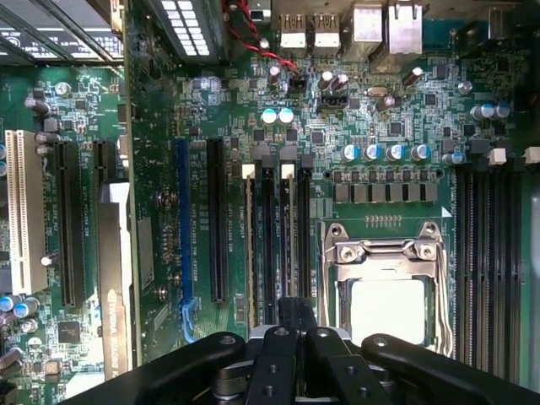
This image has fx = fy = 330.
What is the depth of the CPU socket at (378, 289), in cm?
19.5
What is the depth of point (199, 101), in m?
0.187
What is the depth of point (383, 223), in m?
0.193
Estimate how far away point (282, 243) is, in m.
0.188
